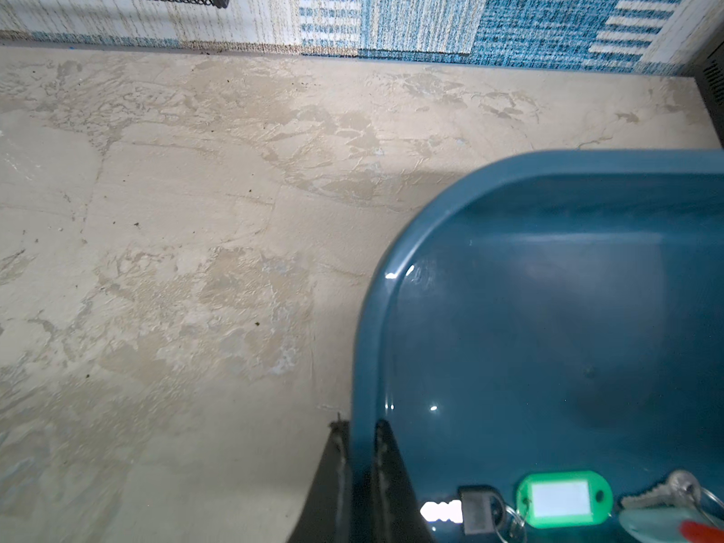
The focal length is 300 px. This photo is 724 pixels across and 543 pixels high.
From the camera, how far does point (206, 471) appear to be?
154 mm

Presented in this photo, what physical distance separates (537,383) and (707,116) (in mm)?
374

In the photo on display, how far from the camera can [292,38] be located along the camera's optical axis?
1.045ft

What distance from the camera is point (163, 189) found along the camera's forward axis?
0.751 feet

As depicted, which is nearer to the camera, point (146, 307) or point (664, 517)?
point (664, 517)

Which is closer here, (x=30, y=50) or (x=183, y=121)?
(x=183, y=121)

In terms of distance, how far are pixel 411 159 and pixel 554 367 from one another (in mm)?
181

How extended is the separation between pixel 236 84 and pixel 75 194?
0.158 m

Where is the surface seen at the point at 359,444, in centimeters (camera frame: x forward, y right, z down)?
(7.6, -0.1, 4.0)

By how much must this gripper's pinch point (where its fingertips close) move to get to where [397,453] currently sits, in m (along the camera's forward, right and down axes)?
(-0.018, 0.008, -0.005)

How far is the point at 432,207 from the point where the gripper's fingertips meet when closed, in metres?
0.069

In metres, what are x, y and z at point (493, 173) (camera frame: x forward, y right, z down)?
(0.080, 0.035, -0.024)

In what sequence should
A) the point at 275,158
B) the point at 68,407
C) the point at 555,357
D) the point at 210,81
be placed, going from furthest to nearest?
1. the point at 210,81
2. the point at 275,158
3. the point at 68,407
4. the point at 555,357

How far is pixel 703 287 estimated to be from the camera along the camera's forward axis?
0.134 meters

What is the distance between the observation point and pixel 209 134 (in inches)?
10.10

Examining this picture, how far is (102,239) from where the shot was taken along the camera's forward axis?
8.20 inches

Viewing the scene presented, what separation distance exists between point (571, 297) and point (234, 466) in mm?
177

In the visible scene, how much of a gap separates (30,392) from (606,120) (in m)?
0.480

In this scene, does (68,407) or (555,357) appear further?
(68,407)

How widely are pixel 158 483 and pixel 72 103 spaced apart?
0.306 meters

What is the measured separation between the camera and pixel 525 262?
0.419 ft

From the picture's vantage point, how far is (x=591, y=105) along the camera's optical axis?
301 mm

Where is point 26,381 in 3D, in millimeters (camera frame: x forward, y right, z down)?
(168, -183, 56)

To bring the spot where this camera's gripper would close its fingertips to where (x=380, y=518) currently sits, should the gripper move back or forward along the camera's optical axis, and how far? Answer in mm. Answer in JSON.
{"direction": "back", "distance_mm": 32}

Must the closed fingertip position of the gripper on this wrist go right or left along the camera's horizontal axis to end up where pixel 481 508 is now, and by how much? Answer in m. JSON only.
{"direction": "right", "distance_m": 0.053}

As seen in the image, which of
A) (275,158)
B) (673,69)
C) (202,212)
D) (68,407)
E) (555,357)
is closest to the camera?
(555,357)

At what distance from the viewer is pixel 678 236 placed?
0.130 metres
